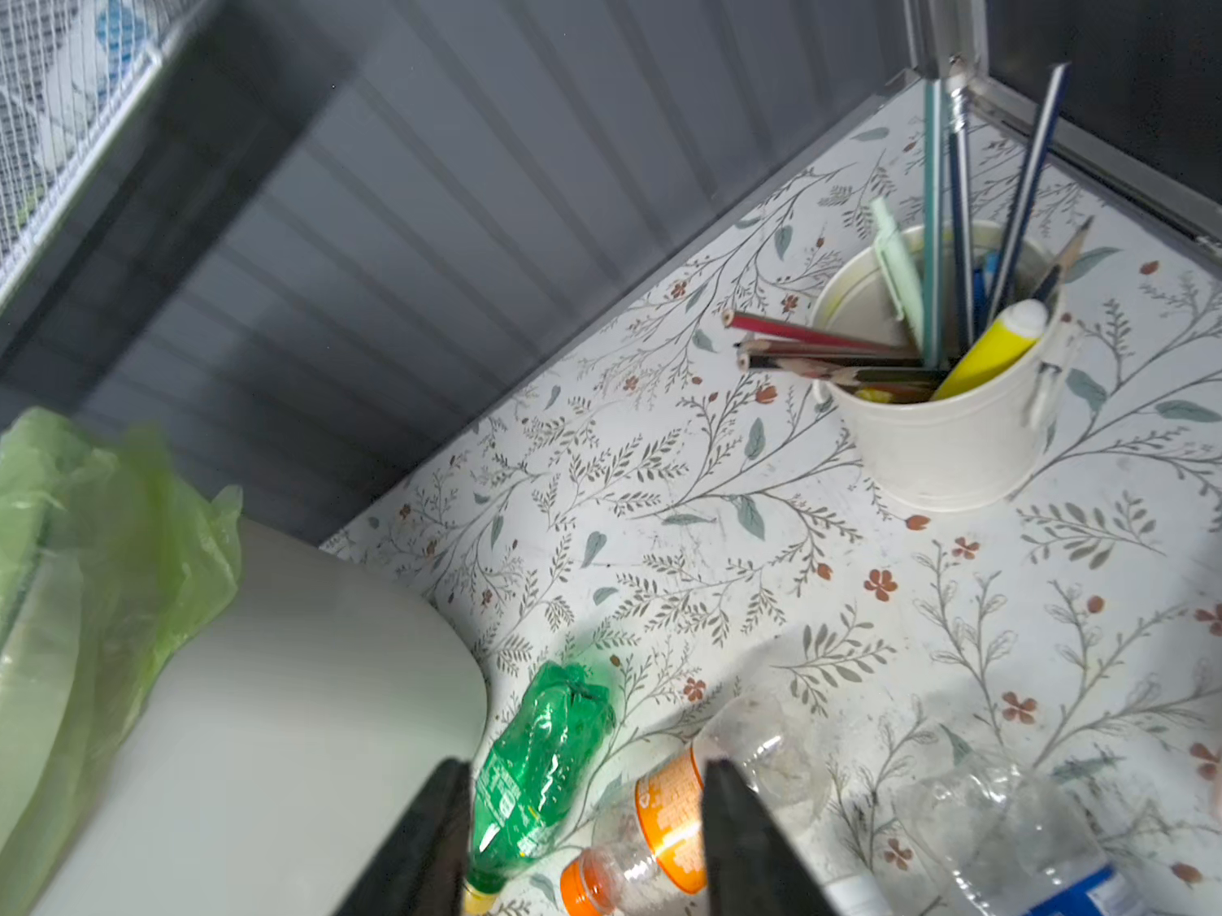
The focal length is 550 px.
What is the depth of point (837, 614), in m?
0.320
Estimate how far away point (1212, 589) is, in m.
0.237
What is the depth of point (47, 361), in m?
0.471
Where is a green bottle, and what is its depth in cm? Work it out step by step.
Position in the image: (543, 753)
Endpoints: (486, 761), (571, 806)
Size in the image = √((571 − 486)² + (806 − 761)²) = 96 px
Physical size ≈ 6.5 cm
Depth = focal length × physical size / size in the image = 550 × 6.5 / 96 = 37.2 cm
